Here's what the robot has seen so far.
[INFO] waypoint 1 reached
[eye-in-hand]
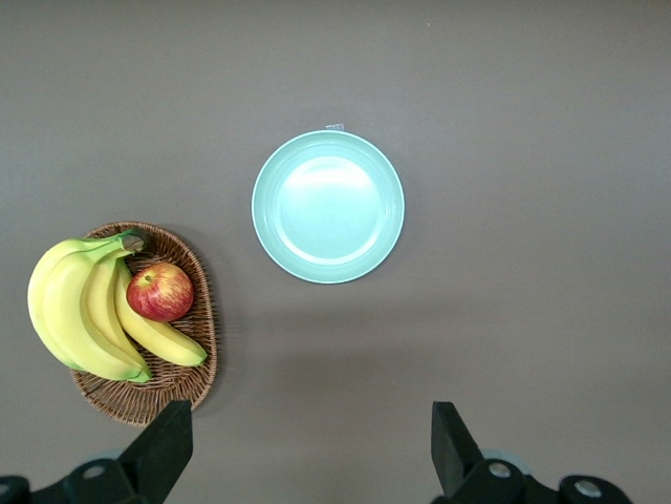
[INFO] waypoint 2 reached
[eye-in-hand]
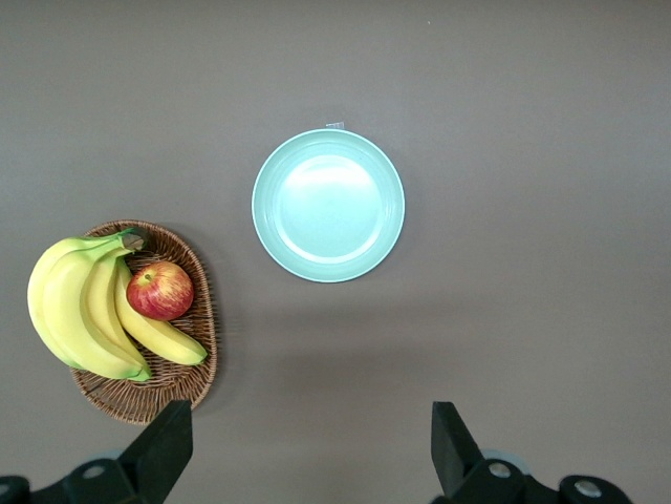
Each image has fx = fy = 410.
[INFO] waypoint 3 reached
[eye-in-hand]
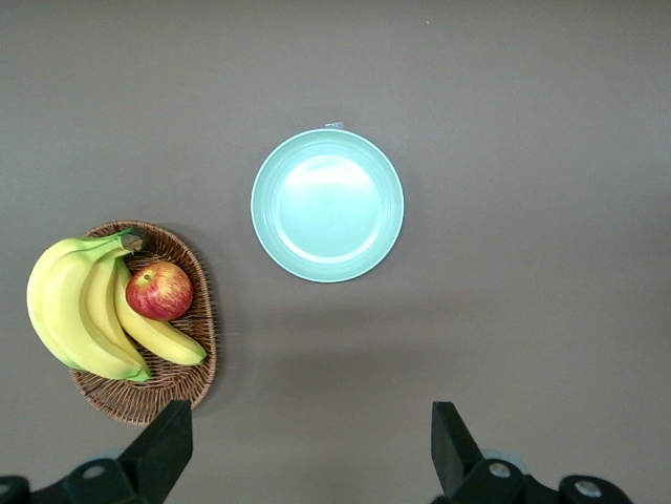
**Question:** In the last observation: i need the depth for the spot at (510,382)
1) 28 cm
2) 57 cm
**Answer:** 2)

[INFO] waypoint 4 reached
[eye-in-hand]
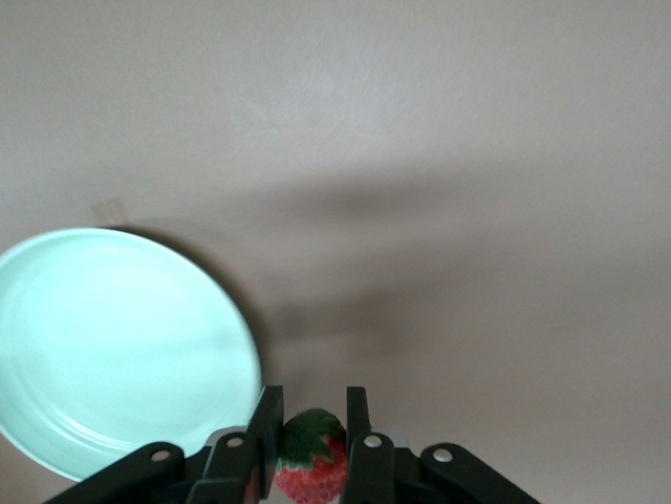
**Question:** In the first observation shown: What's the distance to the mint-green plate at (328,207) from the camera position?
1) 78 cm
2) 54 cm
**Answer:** 2)

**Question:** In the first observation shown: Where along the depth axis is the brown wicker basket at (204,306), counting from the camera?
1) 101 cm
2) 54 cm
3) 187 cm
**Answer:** 2)

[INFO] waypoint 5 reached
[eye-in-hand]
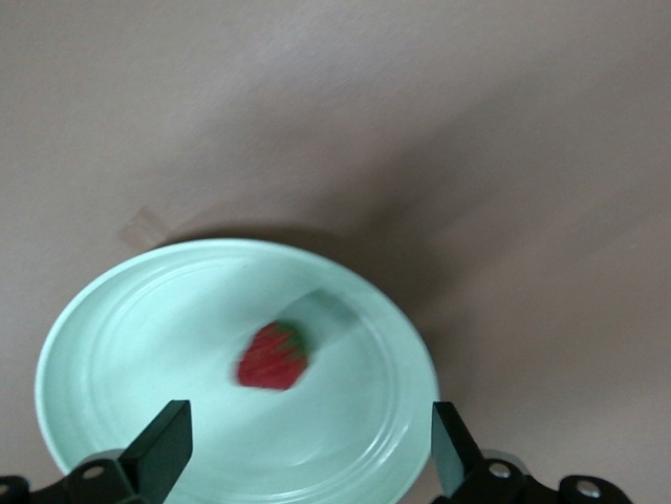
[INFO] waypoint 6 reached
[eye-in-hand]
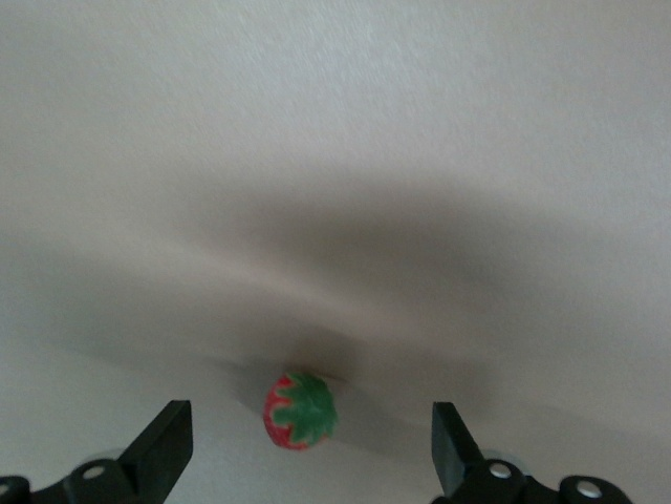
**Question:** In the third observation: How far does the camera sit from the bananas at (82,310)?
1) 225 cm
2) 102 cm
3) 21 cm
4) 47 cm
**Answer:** 4)

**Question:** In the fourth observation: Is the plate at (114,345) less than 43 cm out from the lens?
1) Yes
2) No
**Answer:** 1)

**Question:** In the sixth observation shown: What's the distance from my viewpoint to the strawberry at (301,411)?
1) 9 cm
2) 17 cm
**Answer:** 2)

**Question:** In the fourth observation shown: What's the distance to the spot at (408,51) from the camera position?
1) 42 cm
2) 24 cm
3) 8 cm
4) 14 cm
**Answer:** 2)

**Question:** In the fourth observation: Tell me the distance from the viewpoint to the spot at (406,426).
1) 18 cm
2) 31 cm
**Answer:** 2)

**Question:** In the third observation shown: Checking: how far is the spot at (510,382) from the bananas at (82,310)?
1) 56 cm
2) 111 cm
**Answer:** 1)

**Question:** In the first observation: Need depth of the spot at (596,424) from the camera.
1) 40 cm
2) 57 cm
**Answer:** 2)

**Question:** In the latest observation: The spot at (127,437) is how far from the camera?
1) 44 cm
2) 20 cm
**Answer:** 2)

